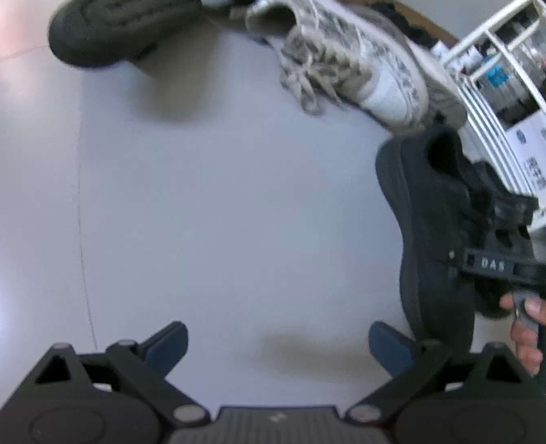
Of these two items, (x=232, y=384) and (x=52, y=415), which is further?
(x=232, y=384)

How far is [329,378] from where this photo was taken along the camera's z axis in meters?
0.254

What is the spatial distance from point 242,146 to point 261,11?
0.212 meters

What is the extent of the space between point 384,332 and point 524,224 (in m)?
0.452

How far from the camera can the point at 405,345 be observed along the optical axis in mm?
97

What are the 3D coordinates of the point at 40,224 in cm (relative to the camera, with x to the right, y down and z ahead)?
(-20.4, -0.5, 20.7)

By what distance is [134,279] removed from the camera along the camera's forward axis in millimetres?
226

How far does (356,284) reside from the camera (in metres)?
0.301

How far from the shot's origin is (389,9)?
424 mm

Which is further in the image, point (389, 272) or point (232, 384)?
point (389, 272)

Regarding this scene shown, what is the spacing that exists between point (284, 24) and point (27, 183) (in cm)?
38.8

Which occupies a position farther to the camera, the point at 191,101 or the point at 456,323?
the point at 191,101

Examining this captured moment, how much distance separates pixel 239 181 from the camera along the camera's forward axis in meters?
0.296

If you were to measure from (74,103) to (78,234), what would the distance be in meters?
0.154

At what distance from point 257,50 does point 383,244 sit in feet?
1.046

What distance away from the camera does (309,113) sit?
371mm

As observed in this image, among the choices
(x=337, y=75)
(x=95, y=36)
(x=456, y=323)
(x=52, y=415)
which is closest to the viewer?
(x=52, y=415)

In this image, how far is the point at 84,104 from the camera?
0.261 metres

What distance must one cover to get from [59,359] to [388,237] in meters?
0.345

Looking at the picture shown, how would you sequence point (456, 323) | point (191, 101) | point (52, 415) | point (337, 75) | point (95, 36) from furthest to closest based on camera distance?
1. point (337, 75)
2. point (191, 101)
3. point (456, 323)
4. point (95, 36)
5. point (52, 415)

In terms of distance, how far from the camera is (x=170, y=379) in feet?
0.677

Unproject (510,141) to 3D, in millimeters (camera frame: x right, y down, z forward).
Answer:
(674, -256, 643)

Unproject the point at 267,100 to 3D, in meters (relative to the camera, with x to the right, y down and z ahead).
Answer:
(-0.006, -0.150, 0.353)
